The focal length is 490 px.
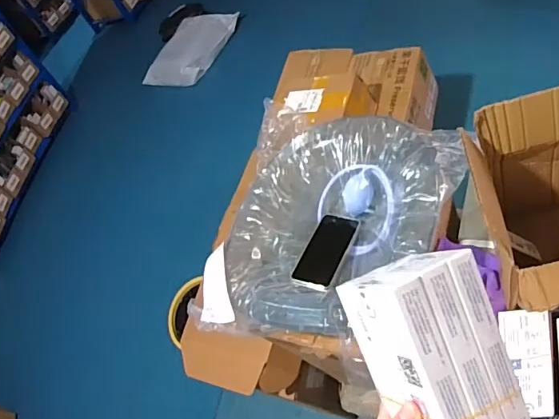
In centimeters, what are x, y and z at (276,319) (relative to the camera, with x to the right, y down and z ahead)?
(-0.8, 15.9, 70.9)

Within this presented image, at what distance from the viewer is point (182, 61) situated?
250.0cm

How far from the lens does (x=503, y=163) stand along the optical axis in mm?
634

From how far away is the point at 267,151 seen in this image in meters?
0.896

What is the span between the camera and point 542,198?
0.696 m

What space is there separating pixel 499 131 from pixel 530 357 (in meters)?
0.315

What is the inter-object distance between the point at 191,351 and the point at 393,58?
102.4cm

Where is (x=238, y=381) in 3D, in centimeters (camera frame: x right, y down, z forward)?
(-10.3, 36.6, 101.6)

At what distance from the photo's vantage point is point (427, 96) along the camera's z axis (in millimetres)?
1450

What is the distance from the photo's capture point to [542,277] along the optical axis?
486 mm

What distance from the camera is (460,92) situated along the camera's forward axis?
6.383 ft

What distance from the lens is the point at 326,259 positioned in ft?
2.672

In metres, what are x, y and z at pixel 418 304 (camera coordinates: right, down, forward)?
(0.069, 0.049, 0.241)

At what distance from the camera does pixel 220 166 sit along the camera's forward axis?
7.386 ft
